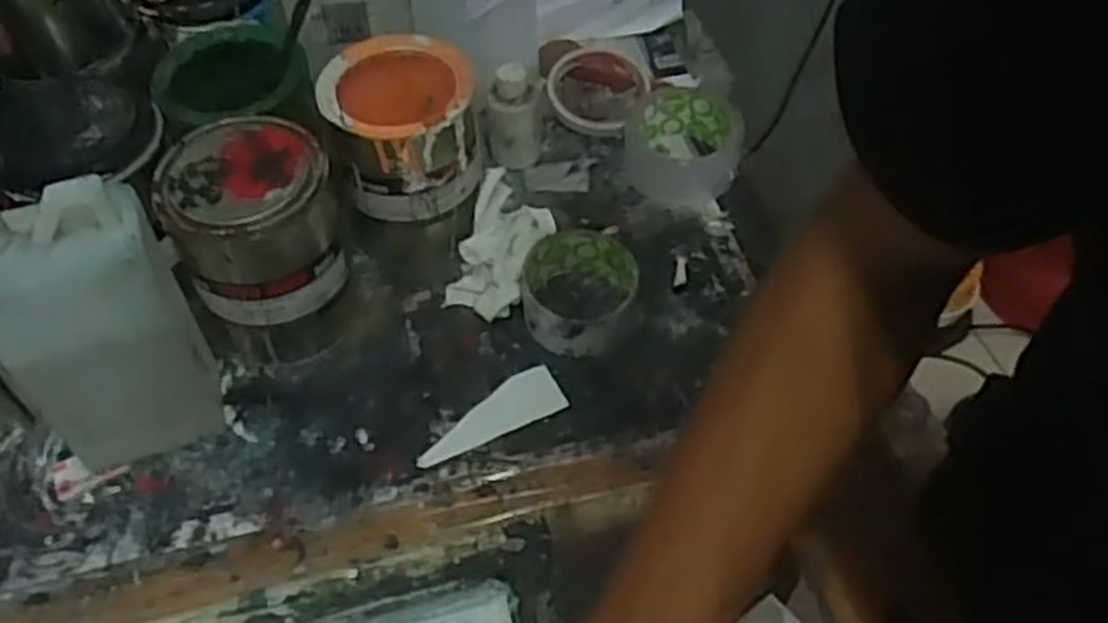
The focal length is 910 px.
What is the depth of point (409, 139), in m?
0.627
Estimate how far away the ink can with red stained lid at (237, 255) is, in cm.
63.3
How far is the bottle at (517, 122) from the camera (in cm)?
73.0
